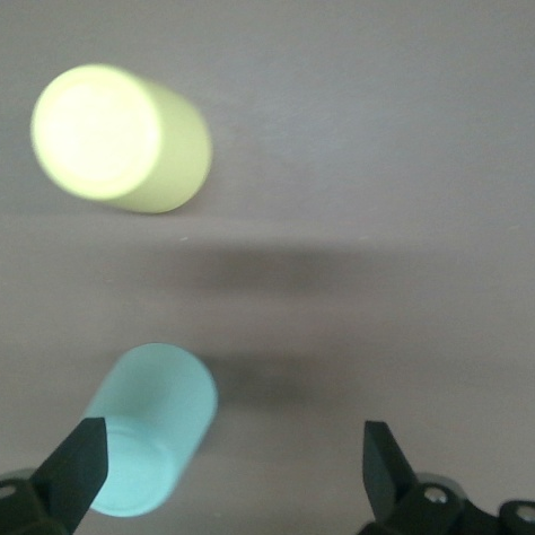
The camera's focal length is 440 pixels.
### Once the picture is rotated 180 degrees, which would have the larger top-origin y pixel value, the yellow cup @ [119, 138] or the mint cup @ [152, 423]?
the yellow cup

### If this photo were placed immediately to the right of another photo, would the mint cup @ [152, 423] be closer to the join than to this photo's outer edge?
yes

